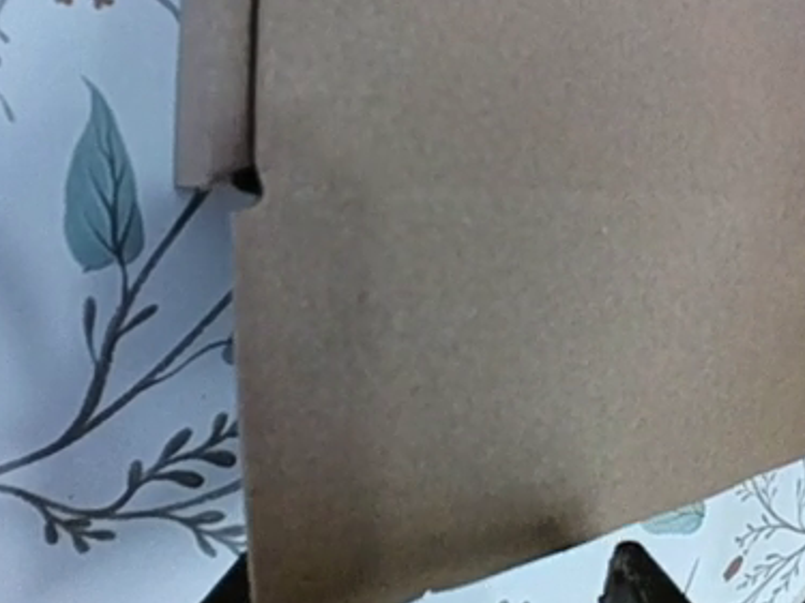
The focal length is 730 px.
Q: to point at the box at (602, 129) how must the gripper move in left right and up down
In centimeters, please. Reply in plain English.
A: Before approaching the box at (602, 129), the arm must first move 2.2 cm right and 5.3 cm up.
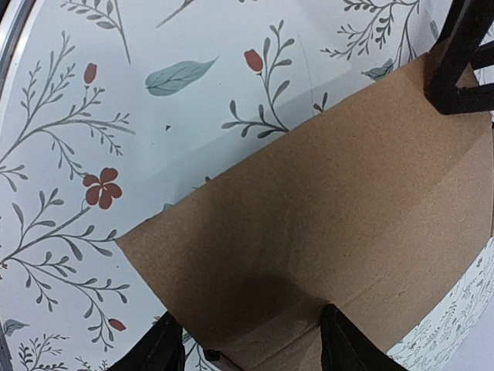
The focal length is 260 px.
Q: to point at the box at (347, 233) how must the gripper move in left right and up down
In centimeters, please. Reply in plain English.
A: Before approaching the box, the arm must first move 3.4 cm right and 3.5 cm up.
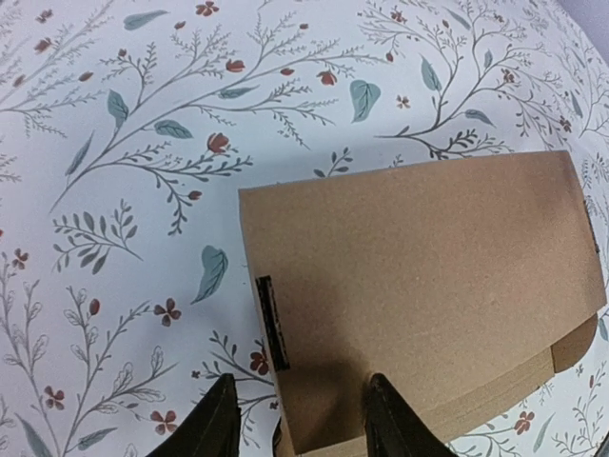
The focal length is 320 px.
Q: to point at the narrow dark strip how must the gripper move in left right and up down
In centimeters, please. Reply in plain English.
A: Before approaching the narrow dark strip, the arm must first move 0.9 cm left and 1.8 cm up.
